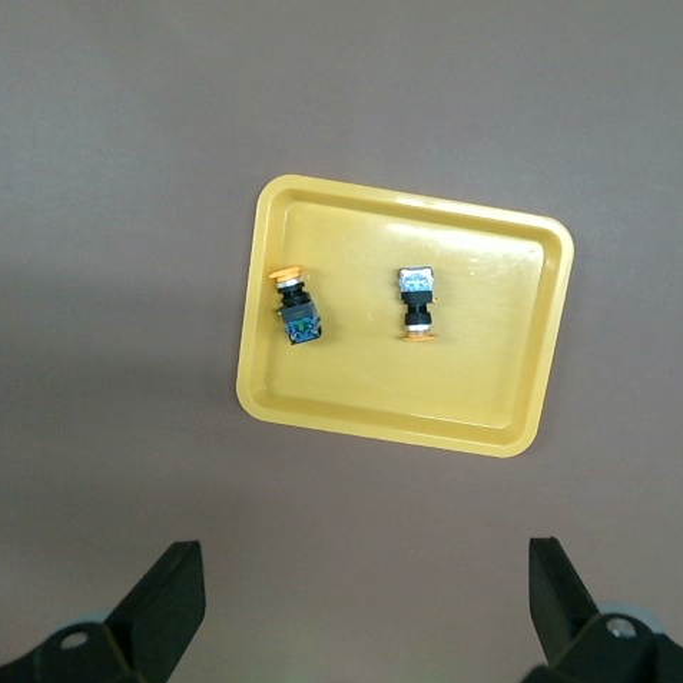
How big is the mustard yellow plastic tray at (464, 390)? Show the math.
True size: about 33.1 cm
Opposite edges: (247, 292), (555, 341)
Size in the image = sqrt((555 - 247)^2 + (341 - 292)^2) = 312 px
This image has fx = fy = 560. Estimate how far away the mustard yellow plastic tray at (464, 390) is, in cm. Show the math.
Depth = focal length * true size / size in the image = 560 * 33.1 / 312 = 59.4 cm
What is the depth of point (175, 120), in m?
0.58
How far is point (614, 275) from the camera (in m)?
0.60
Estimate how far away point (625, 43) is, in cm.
56.8
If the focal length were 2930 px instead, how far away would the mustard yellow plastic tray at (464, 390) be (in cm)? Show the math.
Depth = focal length * true size / size in the image = 2930 * 33.1 / 312 = 310.8 cm
